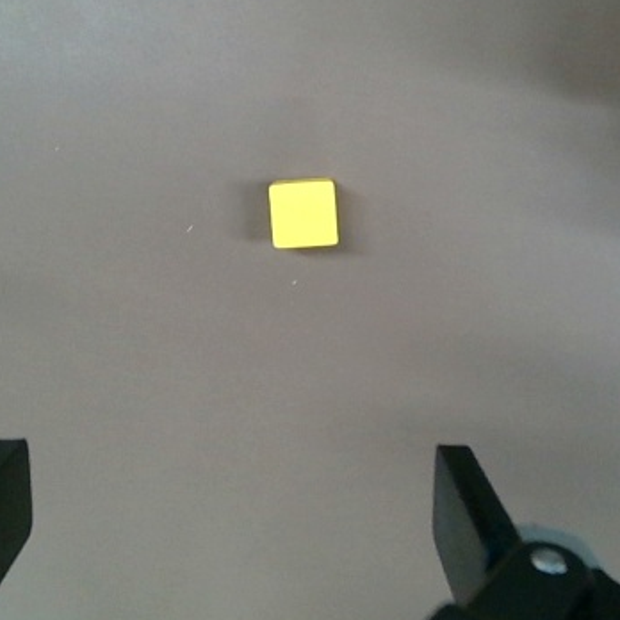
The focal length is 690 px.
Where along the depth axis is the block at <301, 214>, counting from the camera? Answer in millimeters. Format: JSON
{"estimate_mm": 526}
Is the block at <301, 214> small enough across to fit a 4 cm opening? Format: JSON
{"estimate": false}
